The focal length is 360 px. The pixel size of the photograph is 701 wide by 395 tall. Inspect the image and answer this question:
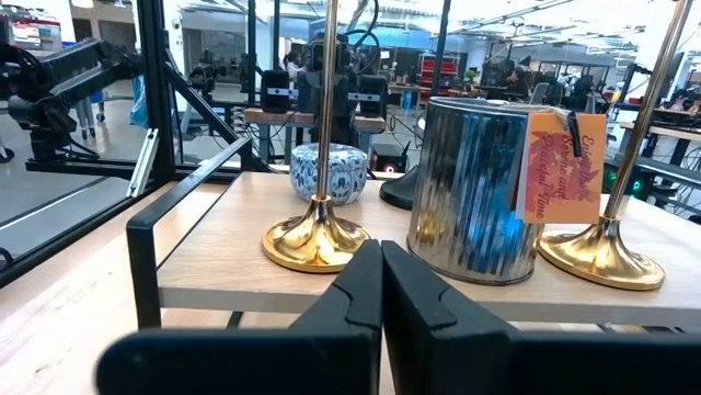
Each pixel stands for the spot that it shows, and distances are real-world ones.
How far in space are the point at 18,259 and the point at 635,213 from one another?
660 millimetres

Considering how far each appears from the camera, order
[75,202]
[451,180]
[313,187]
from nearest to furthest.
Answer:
[451,180] < [313,187] < [75,202]

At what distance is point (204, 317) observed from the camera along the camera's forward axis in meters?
0.36

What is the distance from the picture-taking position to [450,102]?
0.609 feet

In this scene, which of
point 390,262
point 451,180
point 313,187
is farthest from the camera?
point 313,187

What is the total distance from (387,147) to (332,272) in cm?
286.3

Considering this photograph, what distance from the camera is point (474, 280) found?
188 millimetres

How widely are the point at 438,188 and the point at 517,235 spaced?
0.150 ft

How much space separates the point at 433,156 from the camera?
0.19 metres

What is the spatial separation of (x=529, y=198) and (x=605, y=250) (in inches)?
3.58

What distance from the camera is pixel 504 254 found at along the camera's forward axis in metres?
0.18

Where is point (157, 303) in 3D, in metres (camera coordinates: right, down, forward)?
(-0.087, 0.049, 0.161)

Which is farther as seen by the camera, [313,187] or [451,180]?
[313,187]

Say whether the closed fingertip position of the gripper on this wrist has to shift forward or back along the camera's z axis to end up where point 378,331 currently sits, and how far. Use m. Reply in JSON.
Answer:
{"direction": "back", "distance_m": 0.050}

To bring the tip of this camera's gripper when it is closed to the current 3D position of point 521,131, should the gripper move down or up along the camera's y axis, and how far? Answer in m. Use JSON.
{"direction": "up", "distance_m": 0.047}

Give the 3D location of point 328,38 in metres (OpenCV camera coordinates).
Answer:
(-0.010, -0.078, 0.178)

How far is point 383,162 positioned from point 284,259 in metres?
2.58

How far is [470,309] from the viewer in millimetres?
65

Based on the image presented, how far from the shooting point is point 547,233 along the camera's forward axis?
9.89 inches

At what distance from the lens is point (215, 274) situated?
0.572 feet

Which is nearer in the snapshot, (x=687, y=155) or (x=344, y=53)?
(x=344, y=53)

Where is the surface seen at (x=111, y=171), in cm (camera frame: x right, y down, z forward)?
(-49.9, -4.9, 74.2)

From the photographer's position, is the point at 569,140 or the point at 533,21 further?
the point at 533,21

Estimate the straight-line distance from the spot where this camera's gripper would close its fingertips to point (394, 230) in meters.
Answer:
0.13

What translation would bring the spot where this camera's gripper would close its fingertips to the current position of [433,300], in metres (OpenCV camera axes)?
(0.006, 0.002, -0.040)

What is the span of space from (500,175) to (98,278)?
44.4cm

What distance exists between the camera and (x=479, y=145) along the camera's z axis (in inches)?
6.63
